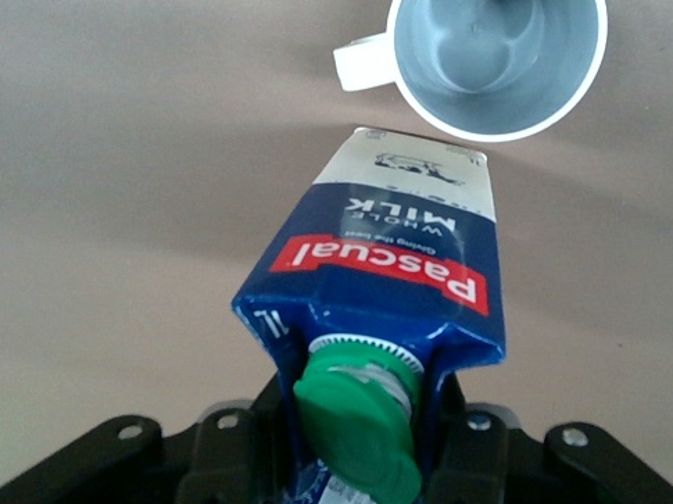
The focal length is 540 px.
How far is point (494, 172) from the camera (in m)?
0.318
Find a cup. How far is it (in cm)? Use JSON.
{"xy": [491, 43], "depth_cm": 29.0}
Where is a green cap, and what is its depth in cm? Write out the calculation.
Pixel: (357, 425)
Opposite edges: (356, 341), (358, 489)
Size in pixels = √((358 - 356)² + (489 - 341)²) = 148 px
Actual size ≈ 3.4 cm
Depth = focal length · actual size / size in pixels = 540 · 3.4 / 148 = 12.4 cm
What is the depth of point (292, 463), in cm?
13.2
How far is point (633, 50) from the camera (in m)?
0.291
